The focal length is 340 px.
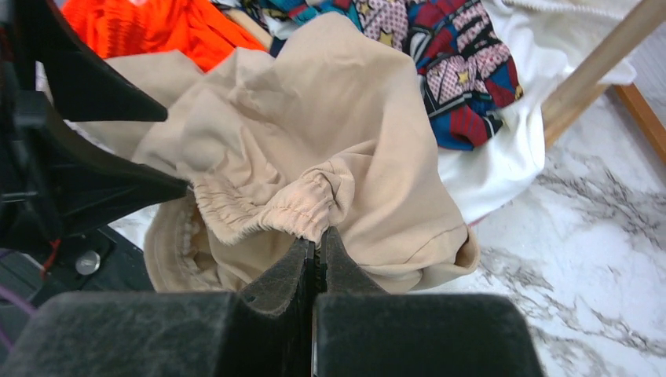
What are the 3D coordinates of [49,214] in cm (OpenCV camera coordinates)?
(-15.9, 1.4, 18.7)

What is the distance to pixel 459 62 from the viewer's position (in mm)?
272

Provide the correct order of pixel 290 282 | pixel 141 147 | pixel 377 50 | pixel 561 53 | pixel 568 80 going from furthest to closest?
pixel 561 53, pixel 141 147, pixel 568 80, pixel 377 50, pixel 290 282

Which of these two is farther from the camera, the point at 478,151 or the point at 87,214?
the point at 478,151

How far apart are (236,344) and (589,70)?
0.287 m

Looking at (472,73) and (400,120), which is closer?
(400,120)

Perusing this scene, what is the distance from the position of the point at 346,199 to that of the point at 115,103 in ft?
0.722

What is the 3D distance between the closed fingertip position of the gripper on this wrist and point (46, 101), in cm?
14.1

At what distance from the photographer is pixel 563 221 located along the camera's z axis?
0.377 m

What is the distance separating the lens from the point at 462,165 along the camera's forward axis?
0.309m

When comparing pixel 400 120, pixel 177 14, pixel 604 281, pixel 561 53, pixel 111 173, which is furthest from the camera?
pixel 177 14

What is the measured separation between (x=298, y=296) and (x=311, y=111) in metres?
0.192

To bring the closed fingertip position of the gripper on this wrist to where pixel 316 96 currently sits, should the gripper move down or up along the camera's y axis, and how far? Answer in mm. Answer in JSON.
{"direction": "up", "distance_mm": 86}

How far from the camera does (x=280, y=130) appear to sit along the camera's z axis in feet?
0.888

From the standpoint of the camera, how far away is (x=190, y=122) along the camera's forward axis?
27.4 centimetres

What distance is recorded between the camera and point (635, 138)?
1.285 ft

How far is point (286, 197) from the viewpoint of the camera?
5.42 inches

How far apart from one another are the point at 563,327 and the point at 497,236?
0.363 feet

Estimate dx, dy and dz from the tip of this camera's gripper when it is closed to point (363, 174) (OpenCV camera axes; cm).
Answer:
(1.9, -2.6, 1.5)

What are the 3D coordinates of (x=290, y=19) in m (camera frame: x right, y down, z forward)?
(-0.057, -0.224, 0.442)

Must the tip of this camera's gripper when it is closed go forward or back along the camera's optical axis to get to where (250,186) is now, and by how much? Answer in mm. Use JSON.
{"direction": "forward", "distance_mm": 113}

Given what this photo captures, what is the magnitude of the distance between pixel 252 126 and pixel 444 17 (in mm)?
199

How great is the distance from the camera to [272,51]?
41.2cm

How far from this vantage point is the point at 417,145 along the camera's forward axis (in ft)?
0.542

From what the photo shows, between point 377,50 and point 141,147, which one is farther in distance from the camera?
point 141,147

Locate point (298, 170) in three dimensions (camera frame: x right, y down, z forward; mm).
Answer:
(-29, -15, 269)

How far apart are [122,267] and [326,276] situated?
0.425 meters
